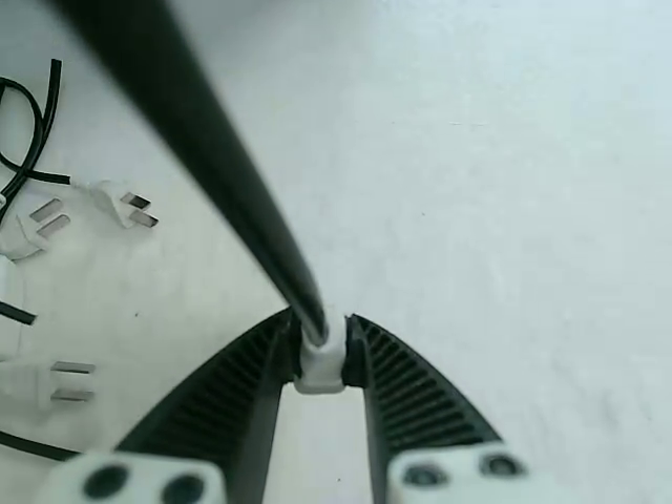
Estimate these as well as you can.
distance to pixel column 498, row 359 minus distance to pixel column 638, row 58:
-95 millimetres
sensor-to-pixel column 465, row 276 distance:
224 millimetres
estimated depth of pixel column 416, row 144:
266 millimetres
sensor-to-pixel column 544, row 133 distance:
269 millimetres
